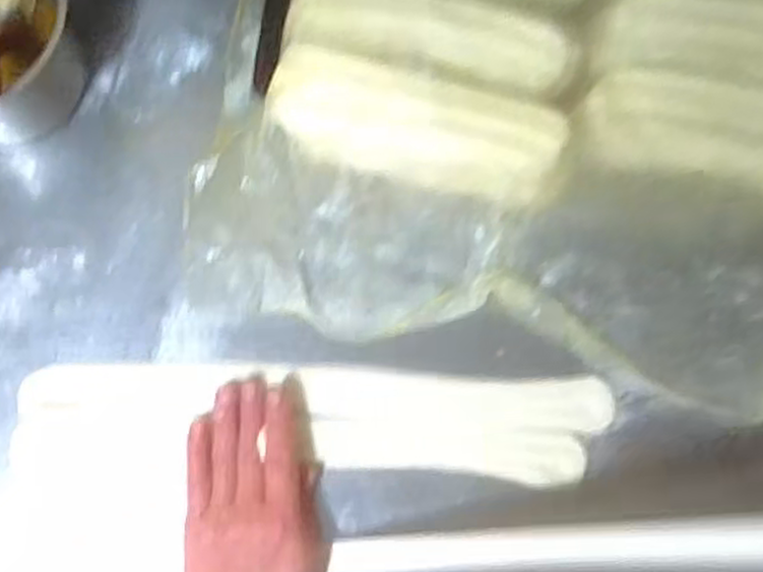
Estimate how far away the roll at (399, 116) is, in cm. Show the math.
Edges: (268, 88), (559, 170)
Physical size: about 22.7 cm
Apparent size = sqrt((559 - 268)^2 + (170 - 88)^2) = 302 px
Focal length: about 770 px
Depth = focal length * physical size / apparent size = 770 * 22.7 / 302 = 57.9 cm
